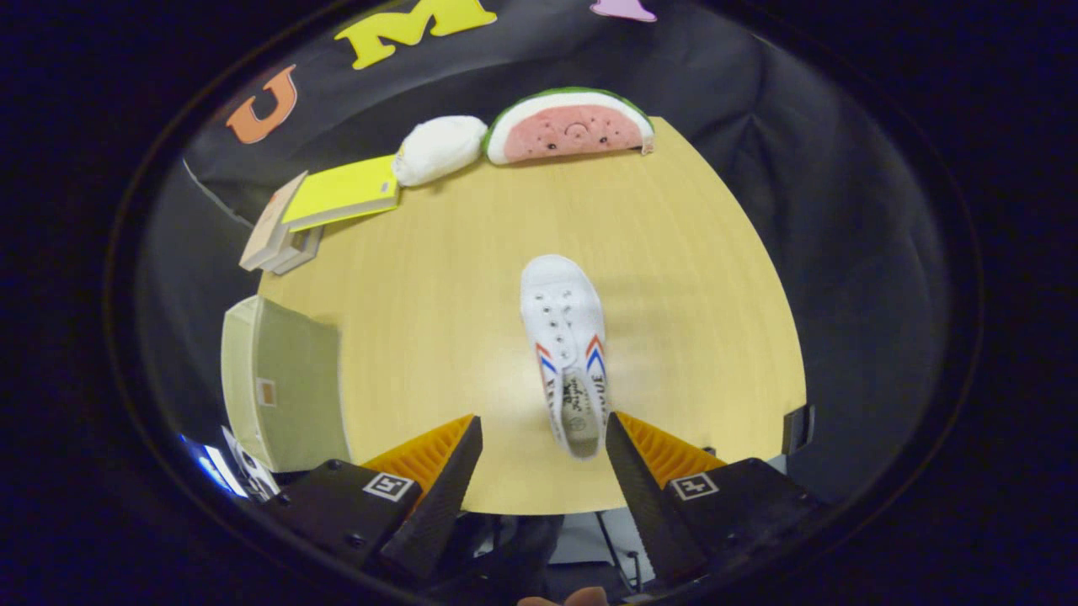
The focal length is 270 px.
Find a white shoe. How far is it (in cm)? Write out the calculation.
Location: (559, 297)
Endpoints: (539, 364), (603, 347)
Size in pixels = sqrt((603 - 539)^2 + (364 - 347)^2) = 66 px
Physical size: about 6.2 cm
Depth = focal length * physical size / size in pixels = 270 * 6.2 / 66 = 25.4 cm
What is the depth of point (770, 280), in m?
0.27
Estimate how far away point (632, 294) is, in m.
0.29
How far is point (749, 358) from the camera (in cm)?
24.6
